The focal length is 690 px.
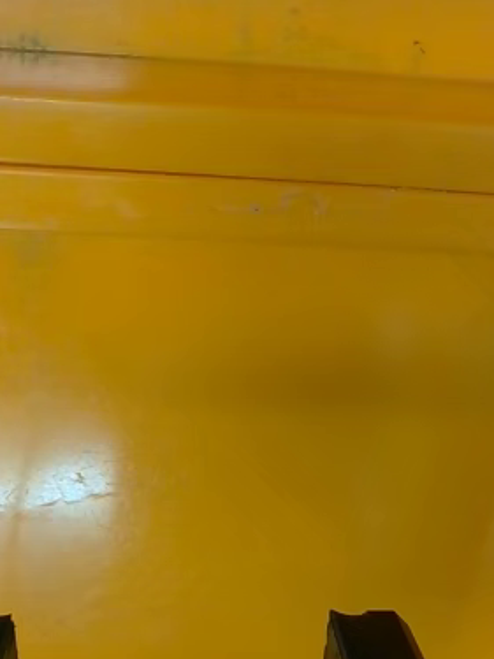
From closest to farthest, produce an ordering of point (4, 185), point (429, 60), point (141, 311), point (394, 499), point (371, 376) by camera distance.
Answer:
1. point (4, 185)
2. point (429, 60)
3. point (141, 311)
4. point (371, 376)
5. point (394, 499)

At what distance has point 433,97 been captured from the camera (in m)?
0.19

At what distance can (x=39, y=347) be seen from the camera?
0.774ft

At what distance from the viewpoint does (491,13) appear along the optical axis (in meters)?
0.21

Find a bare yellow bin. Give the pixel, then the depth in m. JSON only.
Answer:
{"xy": [196, 378], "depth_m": 0.248}

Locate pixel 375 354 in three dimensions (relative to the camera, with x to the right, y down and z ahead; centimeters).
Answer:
(4.5, 0.9, 25.2)

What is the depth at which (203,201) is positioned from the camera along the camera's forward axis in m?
0.15

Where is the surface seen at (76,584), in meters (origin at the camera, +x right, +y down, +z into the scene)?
(-0.071, 0.106, 0.284)

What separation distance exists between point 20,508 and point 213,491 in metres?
0.08

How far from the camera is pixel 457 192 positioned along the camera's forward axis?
16.1cm

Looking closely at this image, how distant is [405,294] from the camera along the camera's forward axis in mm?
243

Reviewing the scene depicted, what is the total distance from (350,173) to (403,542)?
7.32 inches

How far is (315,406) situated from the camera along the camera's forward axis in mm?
259

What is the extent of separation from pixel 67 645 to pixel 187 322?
0.16 metres

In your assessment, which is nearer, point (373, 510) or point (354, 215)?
point (354, 215)

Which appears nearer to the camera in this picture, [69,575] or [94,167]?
[94,167]

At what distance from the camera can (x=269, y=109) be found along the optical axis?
0.491 feet

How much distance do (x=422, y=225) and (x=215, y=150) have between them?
2.01 inches
